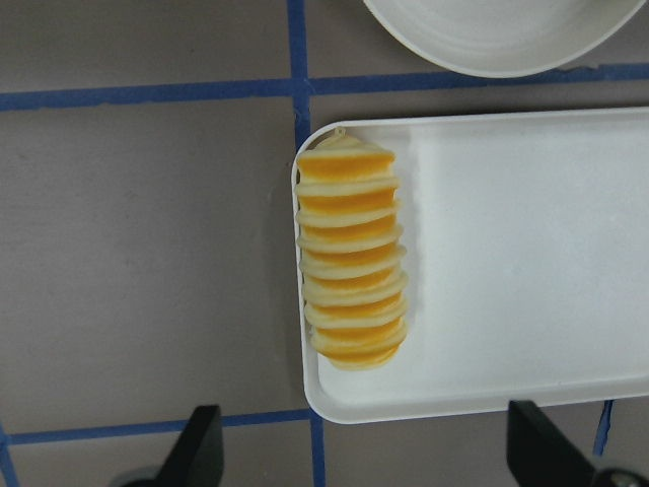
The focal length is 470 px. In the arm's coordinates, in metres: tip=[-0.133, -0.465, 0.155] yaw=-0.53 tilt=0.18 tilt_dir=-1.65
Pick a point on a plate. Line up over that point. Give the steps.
Plate: at (523, 213)
Going straight down, the gripper lands at: (329, 283)
Gap right in the picture ≈ 0.136 m
Gap up in the picture ≈ 0.029 m
Picture right, in the arm's axes = (cos(yaw), sin(yaw)) = (cos(-0.53), sin(-0.53)) = (0.863, -0.506)
Picture up, in the arm's axes = (-sin(yaw), cos(yaw)) = (0.506, 0.863)
Move = gap right × picture right + gap up × picture up = 0.136 × (0.863, -0.506) + 0.029 × (0.506, 0.863) = (0.132, -0.044) m
Target = tip + move = (-0.133, -0.465) + (0.132, -0.044) = (-0.001, -0.509) m
Distance to move = √(0.132² + (-0.044)²) = 0.139 m
Lined up already (within 0.02 m)? 0.139 ≥ 0.02, so no
